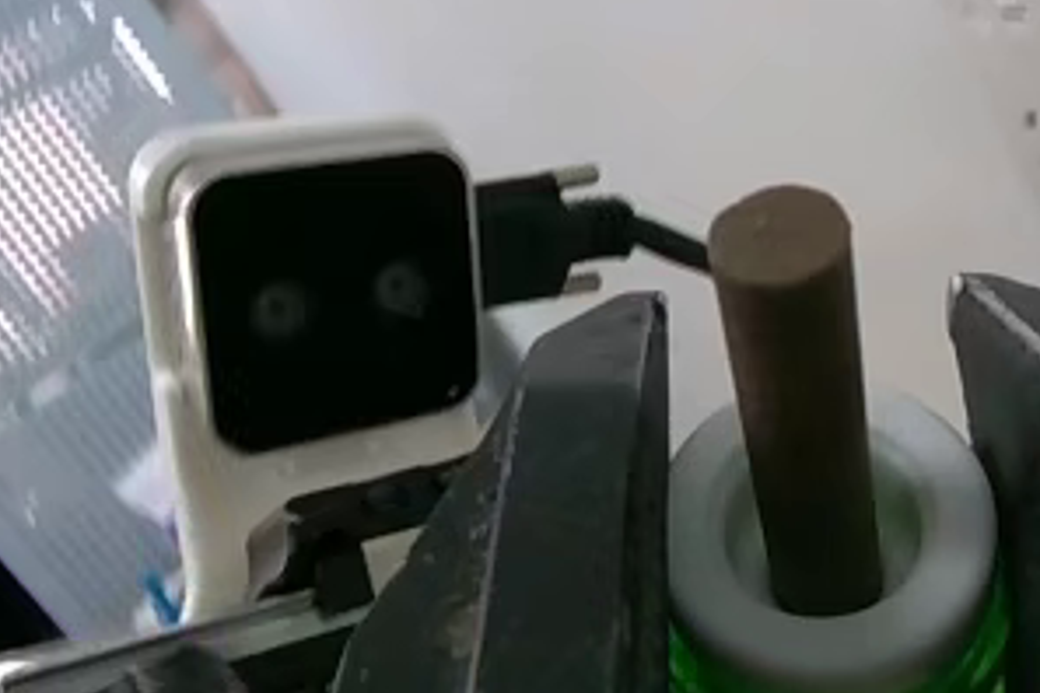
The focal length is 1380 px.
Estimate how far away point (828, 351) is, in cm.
7.7
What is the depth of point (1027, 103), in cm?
27.8
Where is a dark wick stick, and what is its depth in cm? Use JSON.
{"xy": [793, 386], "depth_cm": 7.8}
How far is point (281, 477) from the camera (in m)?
0.209
